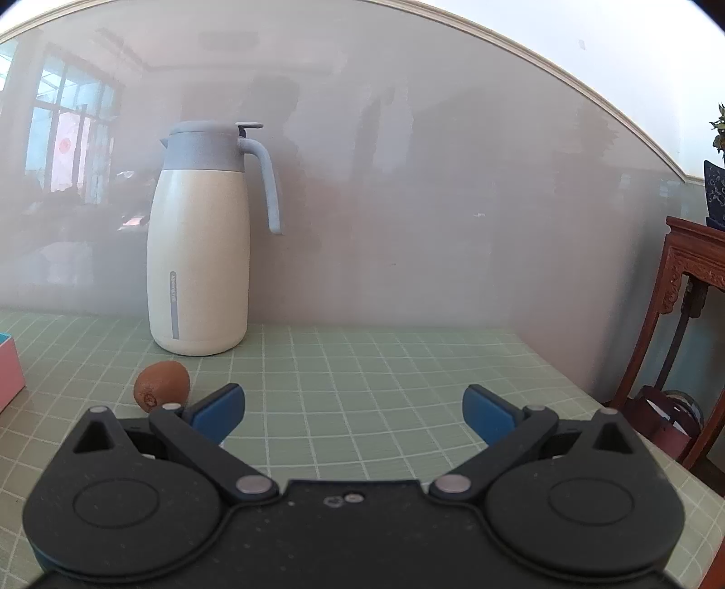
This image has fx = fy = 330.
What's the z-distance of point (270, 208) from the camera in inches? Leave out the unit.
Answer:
13.4
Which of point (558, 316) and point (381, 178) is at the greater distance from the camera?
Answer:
point (558, 316)
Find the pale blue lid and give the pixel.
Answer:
(202, 128)
